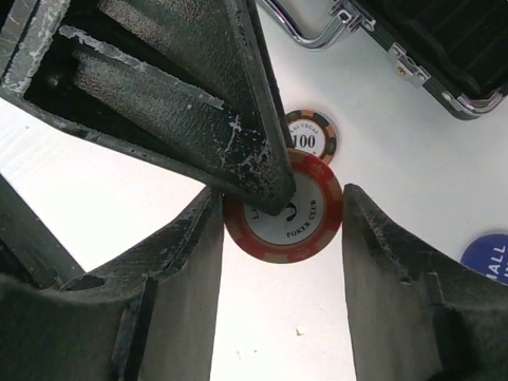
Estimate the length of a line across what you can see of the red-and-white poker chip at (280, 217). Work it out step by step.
Physical size ≈ 3.9 cm
Opposite edges: (241, 248), (335, 176)
Apparent size = sqrt((335 - 241)^2 + (248 - 176)^2) = 118 px
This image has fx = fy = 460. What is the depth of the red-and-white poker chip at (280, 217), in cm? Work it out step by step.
Depth = focal length * physical size / apparent size = 460 * 3.9 / 118 = 15.2 cm
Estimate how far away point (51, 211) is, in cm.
28.5
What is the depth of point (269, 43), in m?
0.298
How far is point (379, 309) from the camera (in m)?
0.082
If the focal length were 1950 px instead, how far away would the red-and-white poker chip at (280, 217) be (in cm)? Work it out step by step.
Depth = focal length * physical size / apparent size = 1950 * 3.9 / 118 = 64.4 cm
